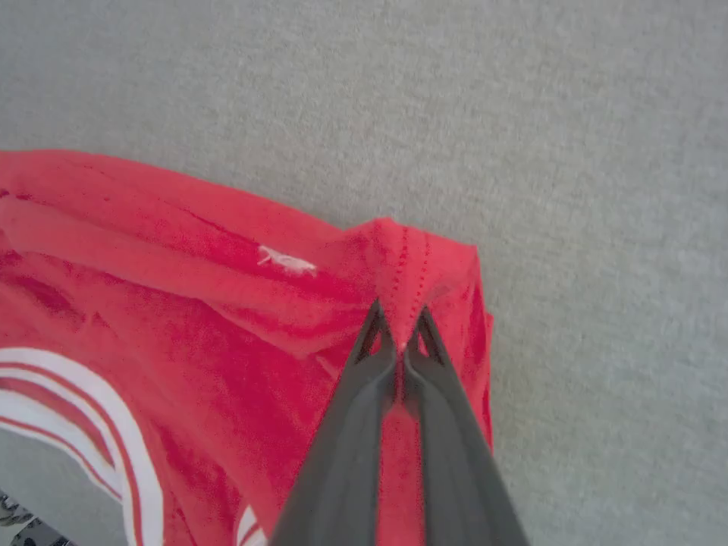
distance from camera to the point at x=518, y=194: 0.148 metres
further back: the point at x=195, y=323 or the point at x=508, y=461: the point at x=195, y=323
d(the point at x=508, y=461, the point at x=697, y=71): 0.174 metres
